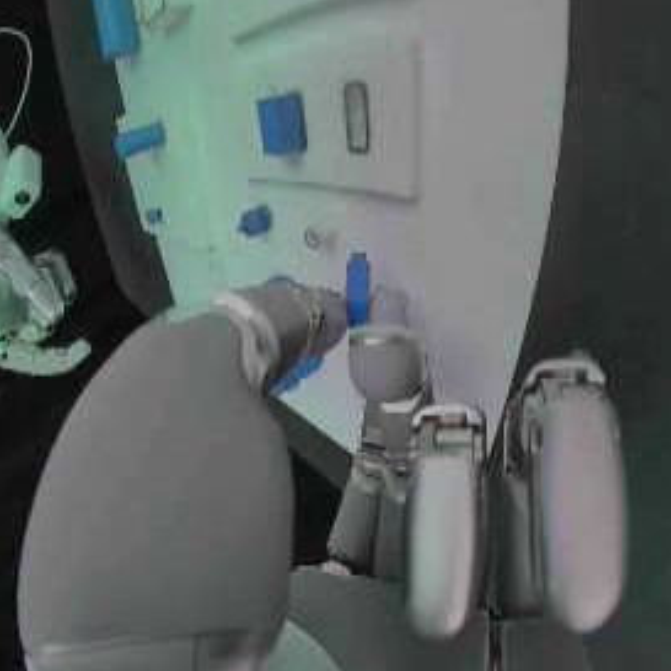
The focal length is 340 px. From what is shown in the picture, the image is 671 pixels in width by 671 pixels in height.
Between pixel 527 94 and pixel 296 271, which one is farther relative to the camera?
pixel 296 271

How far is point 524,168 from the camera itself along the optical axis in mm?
103

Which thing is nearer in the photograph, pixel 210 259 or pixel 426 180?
pixel 426 180

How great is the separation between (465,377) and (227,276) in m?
0.206

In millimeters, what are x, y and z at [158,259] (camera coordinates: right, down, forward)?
(-223, -82, 385)

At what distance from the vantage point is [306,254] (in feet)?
0.656

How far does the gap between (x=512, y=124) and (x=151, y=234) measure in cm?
39.5

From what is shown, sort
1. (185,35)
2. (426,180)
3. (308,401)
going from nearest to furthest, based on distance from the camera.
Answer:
1. (426,180)
2. (185,35)
3. (308,401)

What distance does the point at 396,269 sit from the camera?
160 mm

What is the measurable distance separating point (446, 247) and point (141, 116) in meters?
0.279

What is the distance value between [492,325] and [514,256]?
0.091 ft

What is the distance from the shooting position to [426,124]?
0.119 meters

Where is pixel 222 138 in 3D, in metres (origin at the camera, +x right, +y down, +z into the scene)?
(-0.070, -0.102, 0.194)

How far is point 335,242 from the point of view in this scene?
0.587 ft

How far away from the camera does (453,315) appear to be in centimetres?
14.9

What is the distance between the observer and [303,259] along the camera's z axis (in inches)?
7.98

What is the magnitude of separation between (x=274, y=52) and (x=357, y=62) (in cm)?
5.1

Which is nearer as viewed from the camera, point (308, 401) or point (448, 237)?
point (448, 237)

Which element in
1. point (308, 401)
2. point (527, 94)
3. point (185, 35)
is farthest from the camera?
point (308, 401)

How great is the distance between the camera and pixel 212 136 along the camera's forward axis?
0.650ft

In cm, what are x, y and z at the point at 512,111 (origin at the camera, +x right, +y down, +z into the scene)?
(6.1, -6.2, 9.8)

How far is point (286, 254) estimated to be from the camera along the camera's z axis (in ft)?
0.698
